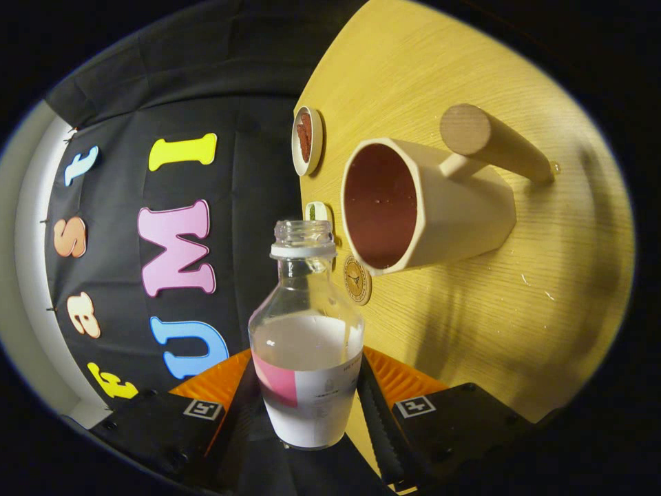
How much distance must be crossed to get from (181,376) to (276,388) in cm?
84.2

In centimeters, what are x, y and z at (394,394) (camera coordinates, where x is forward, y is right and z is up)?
(8.2, 3.3, -7.8)

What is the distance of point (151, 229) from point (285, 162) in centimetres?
56.7

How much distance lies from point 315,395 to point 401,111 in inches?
15.18

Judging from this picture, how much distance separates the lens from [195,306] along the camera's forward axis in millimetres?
628

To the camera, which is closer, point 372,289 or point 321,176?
point 372,289

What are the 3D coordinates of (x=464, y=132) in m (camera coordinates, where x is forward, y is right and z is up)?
(0.072, 0.059, 0.057)

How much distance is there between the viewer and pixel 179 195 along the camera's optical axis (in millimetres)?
643

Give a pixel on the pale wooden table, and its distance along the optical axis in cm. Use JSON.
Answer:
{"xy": [484, 310], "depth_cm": 18.7}

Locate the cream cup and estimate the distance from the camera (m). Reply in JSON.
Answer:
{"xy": [422, 207], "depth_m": 0.103}

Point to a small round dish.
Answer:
[306, 140]

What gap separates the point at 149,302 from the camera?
0.571 metres

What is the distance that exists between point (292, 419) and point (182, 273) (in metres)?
0.706

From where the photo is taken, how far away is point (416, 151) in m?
0.113

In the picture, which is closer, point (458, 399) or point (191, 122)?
point (458, 399)

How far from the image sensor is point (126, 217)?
56.5 cm

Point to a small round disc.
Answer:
[357,279]

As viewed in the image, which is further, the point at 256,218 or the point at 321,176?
the point at 256,218

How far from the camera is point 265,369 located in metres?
0.094

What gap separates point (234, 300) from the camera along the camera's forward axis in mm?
677

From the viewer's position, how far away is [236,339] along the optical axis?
0.663m

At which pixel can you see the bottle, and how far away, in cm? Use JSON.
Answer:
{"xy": [306, 337], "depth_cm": 9.4}
